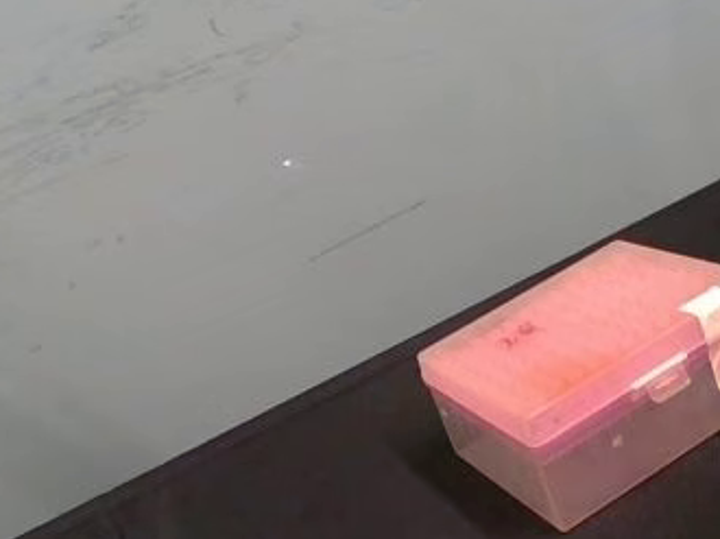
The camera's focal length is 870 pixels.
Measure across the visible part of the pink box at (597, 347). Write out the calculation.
True size ~ 8.4 cm
Opposite edges: (556, 275), (665, 466)
Size in pixels = sqrt((665 - 556)**2 + (466 - 275)**2) = 220 px
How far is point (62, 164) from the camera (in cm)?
62.1
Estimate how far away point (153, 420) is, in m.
0.724
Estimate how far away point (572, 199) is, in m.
0.782
